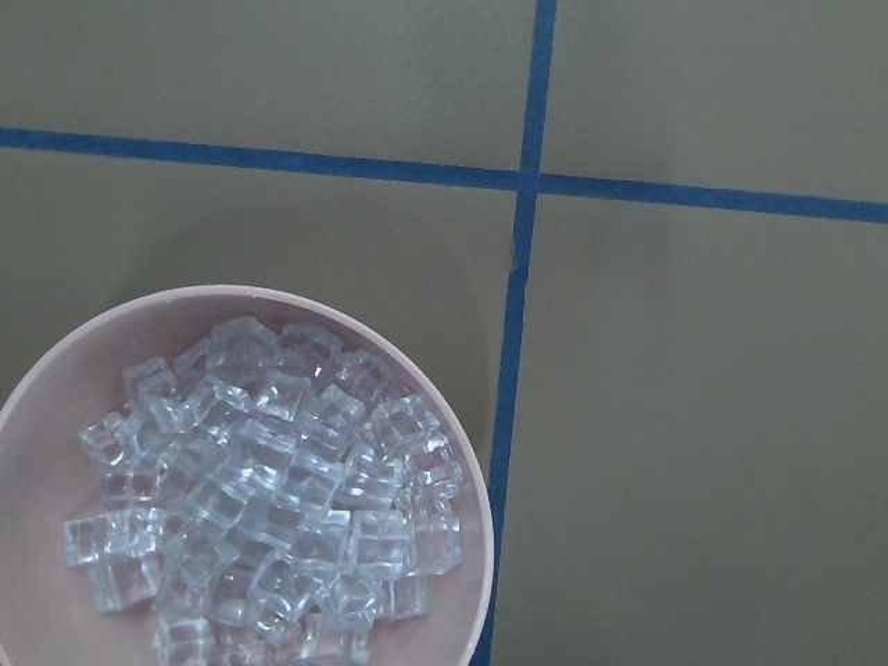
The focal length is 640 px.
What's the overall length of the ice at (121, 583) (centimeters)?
About 3.0 centimeters, I think.

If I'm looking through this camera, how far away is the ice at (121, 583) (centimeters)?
Approximately 29.0 centimeters.

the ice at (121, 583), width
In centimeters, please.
Close to 2.1 centimeters.

